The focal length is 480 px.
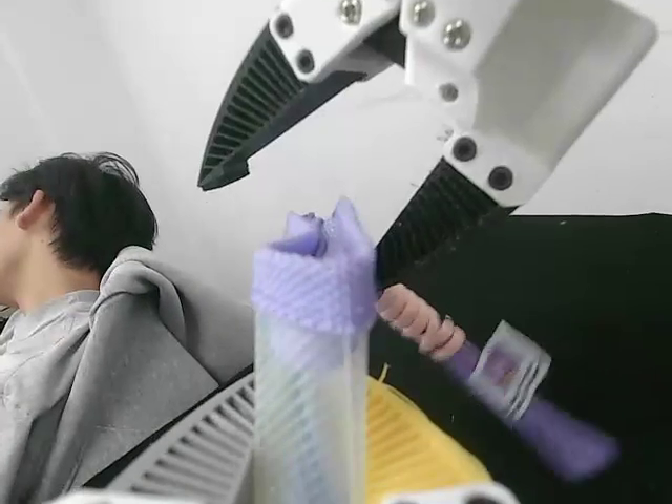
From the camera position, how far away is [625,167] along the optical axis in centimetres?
64.3

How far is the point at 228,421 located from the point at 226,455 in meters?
0.010

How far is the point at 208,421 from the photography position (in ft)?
0.419

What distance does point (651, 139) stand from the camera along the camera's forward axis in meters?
0.608

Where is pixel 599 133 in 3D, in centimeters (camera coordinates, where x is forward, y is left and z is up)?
(64.4, -36.9, 15.1)

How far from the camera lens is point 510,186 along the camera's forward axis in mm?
130

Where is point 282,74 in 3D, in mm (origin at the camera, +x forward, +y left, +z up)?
(157, 13, 57)

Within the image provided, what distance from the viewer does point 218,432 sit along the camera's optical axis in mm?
125

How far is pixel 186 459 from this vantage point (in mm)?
116

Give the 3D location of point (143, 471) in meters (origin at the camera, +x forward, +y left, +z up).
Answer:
(0.109, 0.041, -0.051)

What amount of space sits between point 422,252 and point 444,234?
0.40 inches

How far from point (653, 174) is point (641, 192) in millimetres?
29

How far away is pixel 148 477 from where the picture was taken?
4.26 inches

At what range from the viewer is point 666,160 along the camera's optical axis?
0.608 m

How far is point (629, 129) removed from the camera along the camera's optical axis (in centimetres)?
61.8
